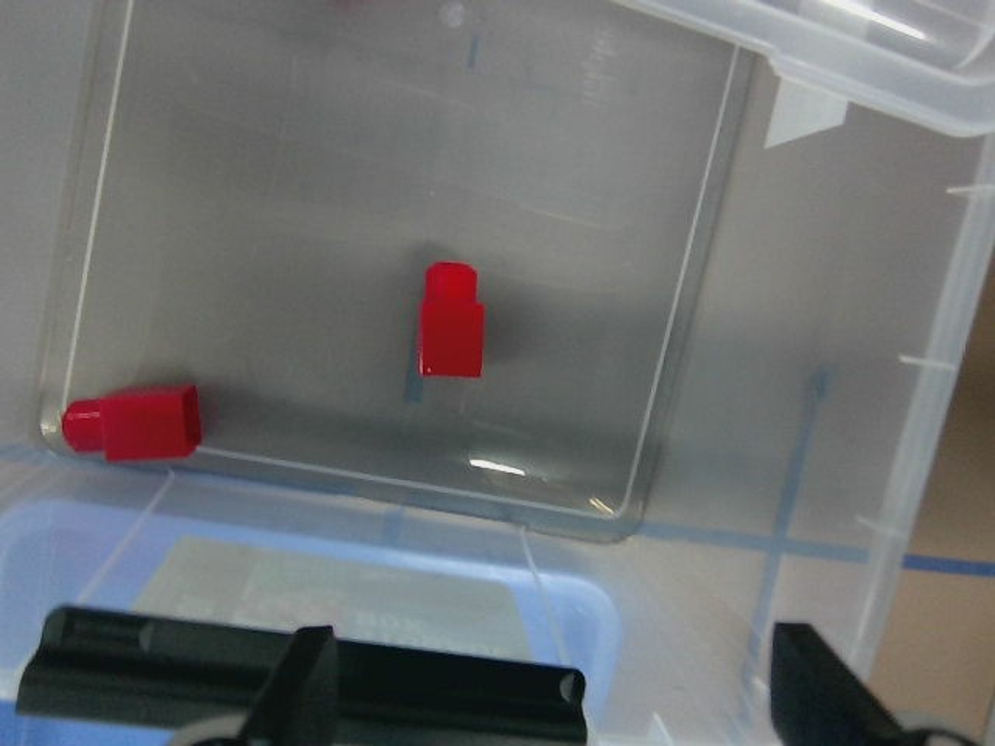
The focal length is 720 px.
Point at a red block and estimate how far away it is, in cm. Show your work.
Pixel: (143, 423)
Edge pixels: (129, 391), (133, 459)
Apparent span = sqrt((133 - 129)**2 + (459 - 391)**2) = 68 px
Real span ~ 3.3 cm
Depth = focal length * real span / apparent span = 720 * 3.3 / 68 = 34.9 cm
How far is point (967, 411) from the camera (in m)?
0.453
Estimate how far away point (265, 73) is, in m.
0.362
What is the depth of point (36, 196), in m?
0.353
